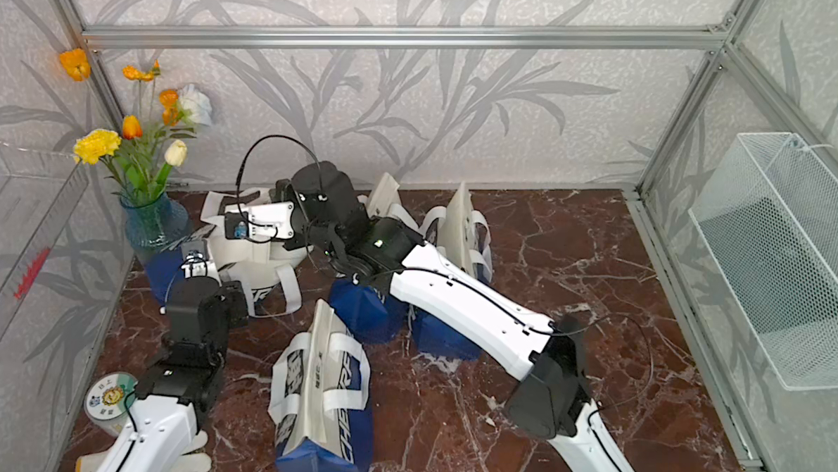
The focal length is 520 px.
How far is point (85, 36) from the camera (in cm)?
94.6
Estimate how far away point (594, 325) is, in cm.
100.7
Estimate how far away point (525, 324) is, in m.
0.558
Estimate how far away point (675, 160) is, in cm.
116.2
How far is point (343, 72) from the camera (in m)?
1.046
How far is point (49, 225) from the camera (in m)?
0.696
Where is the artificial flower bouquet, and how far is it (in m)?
(139, 158), 0.932 m
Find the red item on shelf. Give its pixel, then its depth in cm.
(30, 275), 68.6 cm
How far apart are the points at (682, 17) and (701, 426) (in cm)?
72.9
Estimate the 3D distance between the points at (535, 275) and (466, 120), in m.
0.366
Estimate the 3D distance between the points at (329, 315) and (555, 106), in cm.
70.1
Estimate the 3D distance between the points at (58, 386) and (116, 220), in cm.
35.5
